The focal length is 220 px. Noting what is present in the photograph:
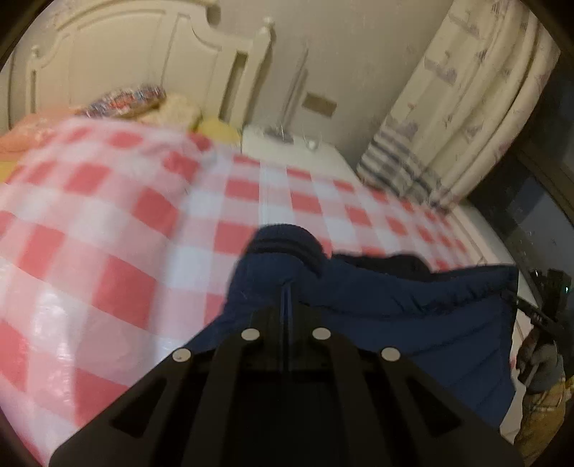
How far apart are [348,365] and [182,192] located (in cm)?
29.8

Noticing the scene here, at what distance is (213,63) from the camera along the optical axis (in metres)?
0.727

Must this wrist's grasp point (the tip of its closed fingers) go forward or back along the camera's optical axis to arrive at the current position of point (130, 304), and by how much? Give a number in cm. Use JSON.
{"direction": "forward", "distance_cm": 2.1}

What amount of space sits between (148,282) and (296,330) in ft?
0.551

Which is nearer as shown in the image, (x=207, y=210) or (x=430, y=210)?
(x=207, y=210)

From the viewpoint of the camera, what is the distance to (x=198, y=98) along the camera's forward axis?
32.96 inches

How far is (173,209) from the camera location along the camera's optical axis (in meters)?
0.256

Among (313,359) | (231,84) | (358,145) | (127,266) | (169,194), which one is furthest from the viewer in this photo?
(358,145)

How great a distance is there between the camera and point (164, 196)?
252 millimetres

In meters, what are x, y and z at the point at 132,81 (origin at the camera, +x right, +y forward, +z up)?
(-0.744, 0.665, 0.738)

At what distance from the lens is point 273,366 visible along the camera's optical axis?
0.066 m

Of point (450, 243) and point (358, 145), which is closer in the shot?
point (450, 243)

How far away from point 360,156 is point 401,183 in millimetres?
438

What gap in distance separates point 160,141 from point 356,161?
1199 millimetres

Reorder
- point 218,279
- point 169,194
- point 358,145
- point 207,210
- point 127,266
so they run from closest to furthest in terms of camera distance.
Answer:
point 127,266 < point 218,279 < point 169,194 < point 207,210 < point 358,145

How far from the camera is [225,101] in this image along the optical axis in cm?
89.3

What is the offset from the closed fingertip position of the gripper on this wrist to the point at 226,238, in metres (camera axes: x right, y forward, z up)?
(-0.076, 0.143, 0.030)

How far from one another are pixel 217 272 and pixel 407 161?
0.976 m

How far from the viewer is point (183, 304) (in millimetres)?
193

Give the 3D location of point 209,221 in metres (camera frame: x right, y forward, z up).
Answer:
(-0.103, 0.282, 0.017)

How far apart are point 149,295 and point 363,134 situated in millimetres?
1298

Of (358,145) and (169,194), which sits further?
(358,145)

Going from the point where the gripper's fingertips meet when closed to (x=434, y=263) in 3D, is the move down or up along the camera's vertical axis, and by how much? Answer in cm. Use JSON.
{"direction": "down", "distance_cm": 3.0}

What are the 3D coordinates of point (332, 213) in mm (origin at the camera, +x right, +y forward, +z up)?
(84, 397, 38)

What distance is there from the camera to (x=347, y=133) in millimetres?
1134

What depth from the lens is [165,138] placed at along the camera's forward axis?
0.308 meters

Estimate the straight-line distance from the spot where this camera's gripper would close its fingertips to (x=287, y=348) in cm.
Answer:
5.6
